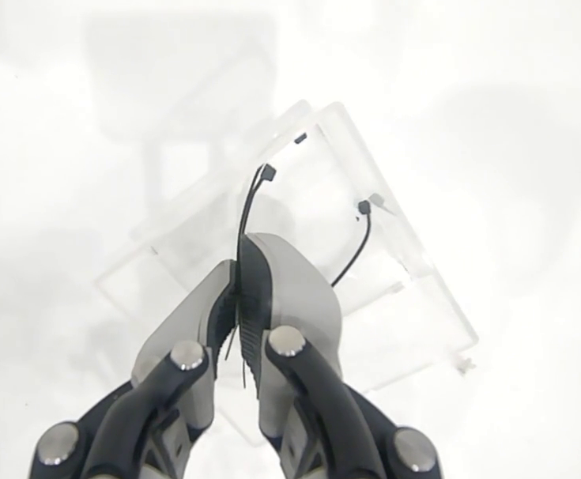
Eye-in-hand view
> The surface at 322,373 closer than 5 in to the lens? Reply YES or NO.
YES
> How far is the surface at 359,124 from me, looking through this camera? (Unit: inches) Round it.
Approximately 5 in.
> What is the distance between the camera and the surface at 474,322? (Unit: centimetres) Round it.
The depth is 18 cm.
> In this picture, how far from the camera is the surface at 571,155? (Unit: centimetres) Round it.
Estimated at 15 cm.
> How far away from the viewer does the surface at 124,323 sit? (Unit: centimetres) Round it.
Around 16 cm.
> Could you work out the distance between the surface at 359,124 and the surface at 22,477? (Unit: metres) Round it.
Roughly 0.27 m in a straight line.
